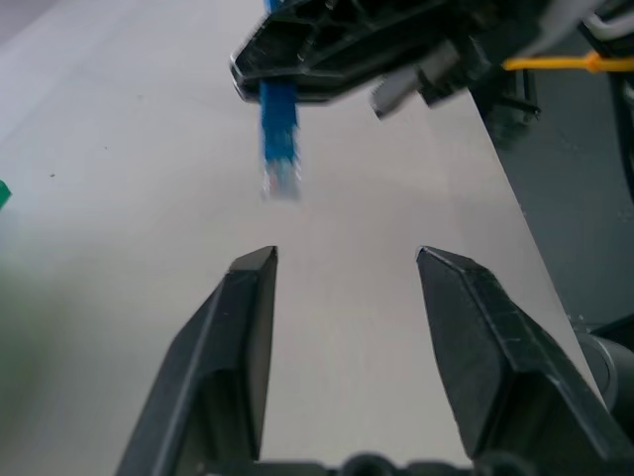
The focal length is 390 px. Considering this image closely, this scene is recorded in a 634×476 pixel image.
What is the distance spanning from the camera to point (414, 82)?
13.5 centimetres

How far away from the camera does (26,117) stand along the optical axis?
9.90 inches

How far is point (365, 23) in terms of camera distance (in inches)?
4.28

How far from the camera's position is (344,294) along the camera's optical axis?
0.198 metres

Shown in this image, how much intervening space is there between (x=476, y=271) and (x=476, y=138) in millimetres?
241

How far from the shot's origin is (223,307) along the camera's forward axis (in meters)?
0.069

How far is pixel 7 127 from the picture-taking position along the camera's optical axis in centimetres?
24.4

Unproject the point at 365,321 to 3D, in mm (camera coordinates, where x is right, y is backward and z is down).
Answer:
(23, -188, 40)

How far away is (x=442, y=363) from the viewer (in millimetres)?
84

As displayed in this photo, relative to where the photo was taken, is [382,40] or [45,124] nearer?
[382,40]

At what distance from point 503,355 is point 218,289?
5.1cm

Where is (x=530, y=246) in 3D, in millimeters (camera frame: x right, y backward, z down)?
(126, -229, 4)

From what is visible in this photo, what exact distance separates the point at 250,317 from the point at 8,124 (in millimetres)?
271

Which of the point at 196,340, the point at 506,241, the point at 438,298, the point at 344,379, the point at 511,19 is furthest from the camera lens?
the point at 506,241

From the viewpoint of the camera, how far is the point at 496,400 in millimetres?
63

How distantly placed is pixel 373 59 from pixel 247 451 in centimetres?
10.7

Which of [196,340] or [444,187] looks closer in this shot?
[196,340]

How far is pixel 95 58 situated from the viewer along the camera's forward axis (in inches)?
11.75

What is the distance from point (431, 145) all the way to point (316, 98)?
181mm

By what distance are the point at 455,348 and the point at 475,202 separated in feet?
0.632

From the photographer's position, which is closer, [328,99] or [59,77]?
[328,99]

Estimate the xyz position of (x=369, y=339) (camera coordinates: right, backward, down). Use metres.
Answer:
(0.025, -0.182, 0.047)

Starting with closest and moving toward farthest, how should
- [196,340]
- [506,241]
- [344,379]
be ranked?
[196,340]
[344,379]
[506,241]
